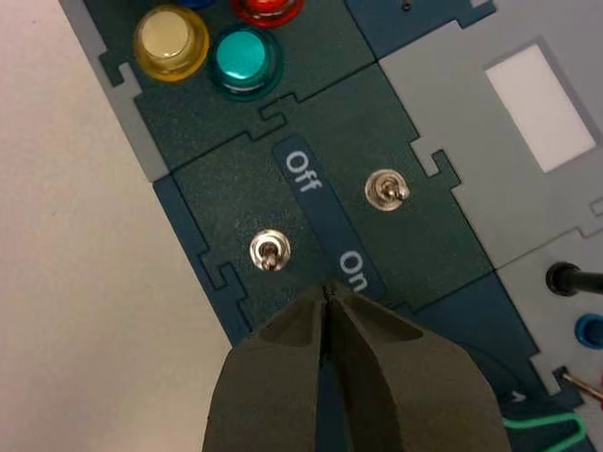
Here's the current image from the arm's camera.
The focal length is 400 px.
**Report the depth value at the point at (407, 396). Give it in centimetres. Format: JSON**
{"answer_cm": 7.1}

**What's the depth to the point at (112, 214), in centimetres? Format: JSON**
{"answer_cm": 17.4}

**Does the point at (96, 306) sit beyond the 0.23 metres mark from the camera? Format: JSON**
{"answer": false}

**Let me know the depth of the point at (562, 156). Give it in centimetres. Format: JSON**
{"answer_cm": 16.4}

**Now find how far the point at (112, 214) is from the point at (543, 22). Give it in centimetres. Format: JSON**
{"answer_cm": 20.0}

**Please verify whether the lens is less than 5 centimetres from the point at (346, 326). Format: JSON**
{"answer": false}

